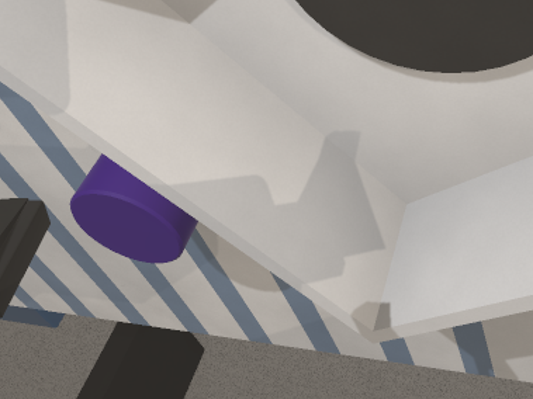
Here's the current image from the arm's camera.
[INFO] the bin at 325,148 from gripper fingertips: 12.9 cm
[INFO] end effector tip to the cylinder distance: 15.5 cm
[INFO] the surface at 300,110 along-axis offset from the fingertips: 11.0 cm
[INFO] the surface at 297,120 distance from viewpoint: 23.3 cm
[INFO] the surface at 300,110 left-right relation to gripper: left
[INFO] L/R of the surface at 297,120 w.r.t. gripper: left
